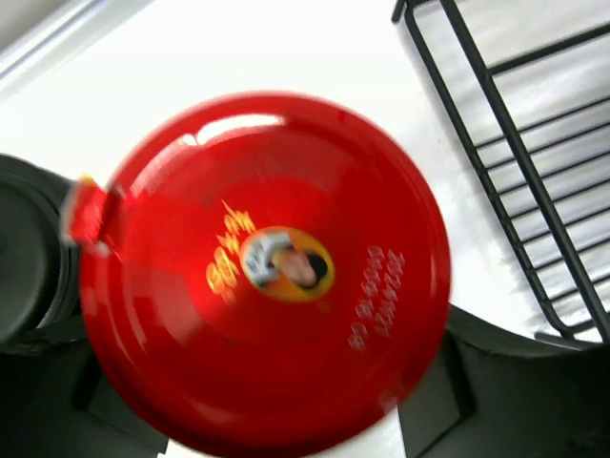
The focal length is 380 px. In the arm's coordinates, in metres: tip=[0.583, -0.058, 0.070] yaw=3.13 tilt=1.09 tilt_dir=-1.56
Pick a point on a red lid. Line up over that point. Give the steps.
Red lid: pixel (265, 267)
Where the gripper would land: (289, 274)
Error right in the picture ≈ 0.001 m
Error up in the picture ≈ -0.006 m
Picture right, in the arm's axes = (cos(yaw), sin(yaw)) = (cos(3.13), sin(3.13)) = (-1.000, 0.012)
Picture up, in the arm's axes = (-sin(yaw), cos(yaw)) = (-0.012, -1.000)
Move = error right * picture right + error up * picture up = 0.001 * (-1.000, 0.012) + (-0.006) * (-0.012, -1.000) = (-0.001, 0.006) m
New position = tip + move = (0.583, -0.058) + (-0.001, 0.006) = (0.582, -0.052) m
Length of the move = sqrt((-0.001)^2 + 0.006^2) = 0.006 m
Lined up before moving (within 0.02 m)? 0.006 < 0.02, so yes
